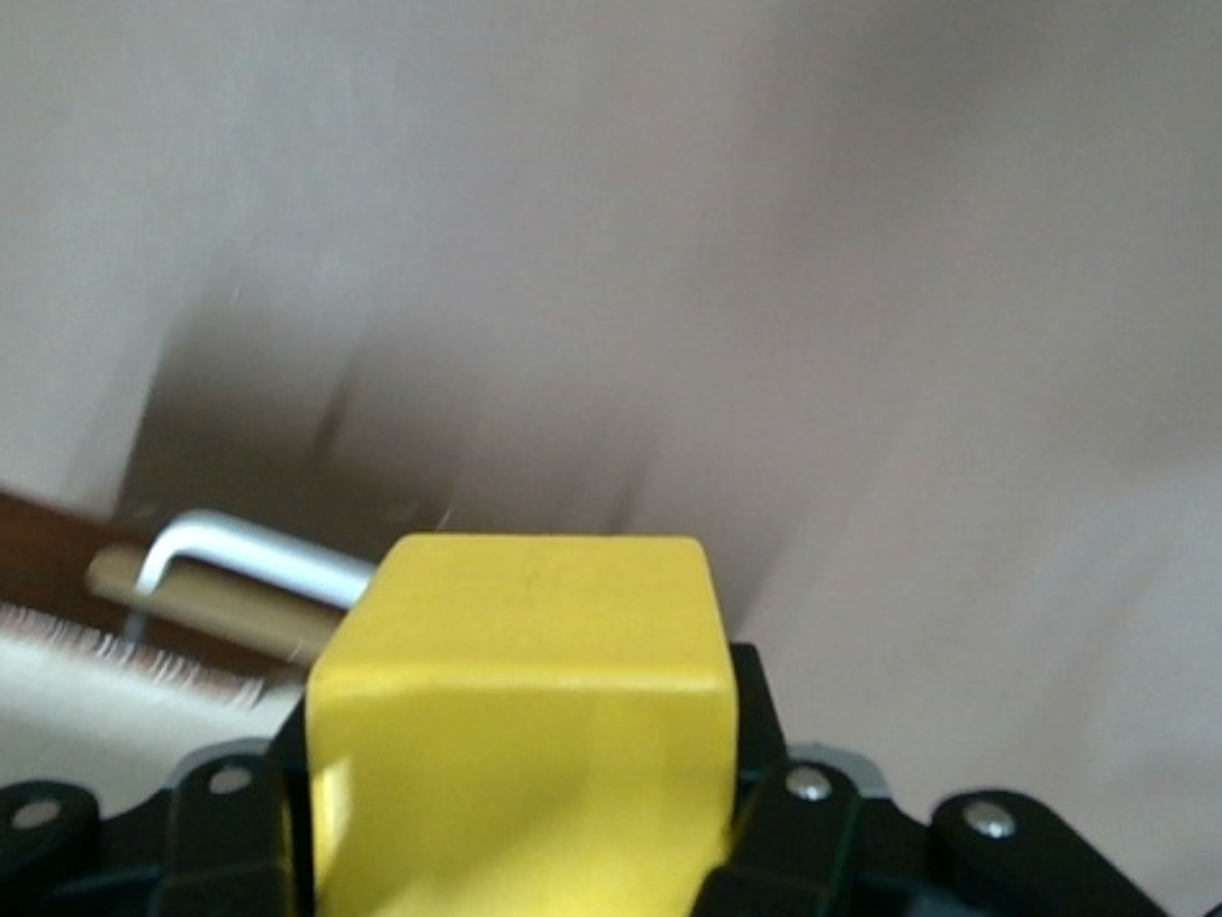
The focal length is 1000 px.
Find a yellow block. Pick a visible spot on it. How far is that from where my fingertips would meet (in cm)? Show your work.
Where the fingertips would meet: pixel (552, 697), depth ≈ 16.4 cm
Yellow block: pixel (522, 702), depth ≈ 12.5 cm
Ahead = object depth − fingertip depth = 12.5 − 16.4 = -3.9 cm
Right of the fingertips ≈ -0.1 cm
Down from the fingertips ≈ -1.3 cm
Total distance = √(ahead² + right² + down²) = √((-3.9)² + (-0.1)² + (-1.3)²) = 4.1 cm
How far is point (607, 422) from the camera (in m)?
0.549
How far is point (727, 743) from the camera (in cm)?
12.5
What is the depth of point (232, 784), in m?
0.114
